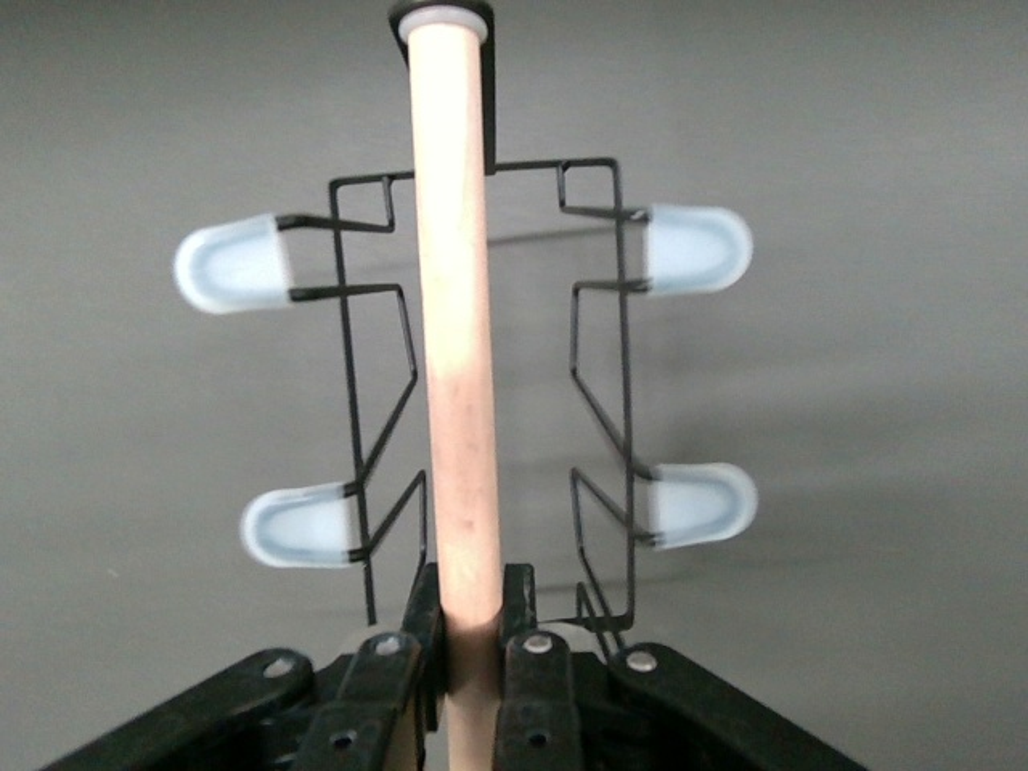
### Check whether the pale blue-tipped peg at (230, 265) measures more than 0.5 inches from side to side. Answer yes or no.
Yes.

